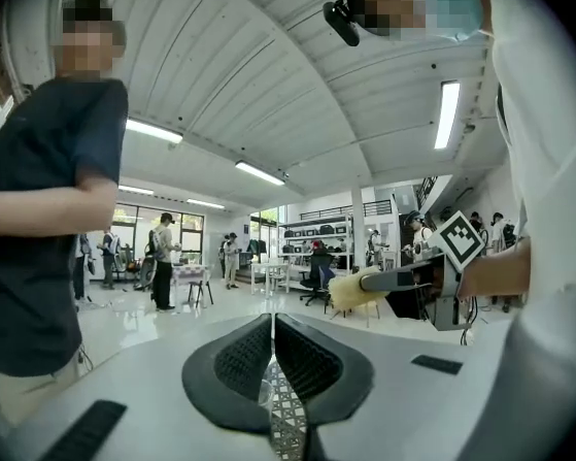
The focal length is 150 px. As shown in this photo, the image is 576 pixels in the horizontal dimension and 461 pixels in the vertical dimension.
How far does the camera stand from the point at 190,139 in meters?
1.93

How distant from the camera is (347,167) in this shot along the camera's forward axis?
10.671 ft

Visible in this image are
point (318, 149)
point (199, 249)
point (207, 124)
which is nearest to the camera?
point (207, 124)

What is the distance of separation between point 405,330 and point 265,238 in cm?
490.2

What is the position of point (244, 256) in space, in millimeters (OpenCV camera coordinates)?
(-1612, 966, 5592)

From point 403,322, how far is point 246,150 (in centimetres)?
380.3

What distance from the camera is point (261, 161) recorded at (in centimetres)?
297.4

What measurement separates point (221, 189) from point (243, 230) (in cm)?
206.0

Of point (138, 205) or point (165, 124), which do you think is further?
point (138, 205)

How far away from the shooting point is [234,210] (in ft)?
18.62

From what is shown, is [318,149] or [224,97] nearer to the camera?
[224,97]

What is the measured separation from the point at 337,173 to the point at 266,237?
133.54 inches

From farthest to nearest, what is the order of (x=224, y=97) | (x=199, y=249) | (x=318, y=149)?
(x=199, y=249), (x=318, y=149), (x=224, y=97)

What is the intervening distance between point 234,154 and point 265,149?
1.892 ft

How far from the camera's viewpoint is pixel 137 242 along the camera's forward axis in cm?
369.9

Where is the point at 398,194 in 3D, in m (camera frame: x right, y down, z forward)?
(6.342, -2.094, 7.993)

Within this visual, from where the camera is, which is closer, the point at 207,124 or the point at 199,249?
the point at 207,124

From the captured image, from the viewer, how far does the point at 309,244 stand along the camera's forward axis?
423.1cm

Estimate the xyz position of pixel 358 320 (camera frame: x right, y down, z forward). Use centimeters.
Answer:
(109.1, 134.5, 207.7)

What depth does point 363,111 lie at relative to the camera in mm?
1772

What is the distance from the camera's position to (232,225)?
5.63 m

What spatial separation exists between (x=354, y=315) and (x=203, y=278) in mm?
2681

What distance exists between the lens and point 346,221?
3263mm
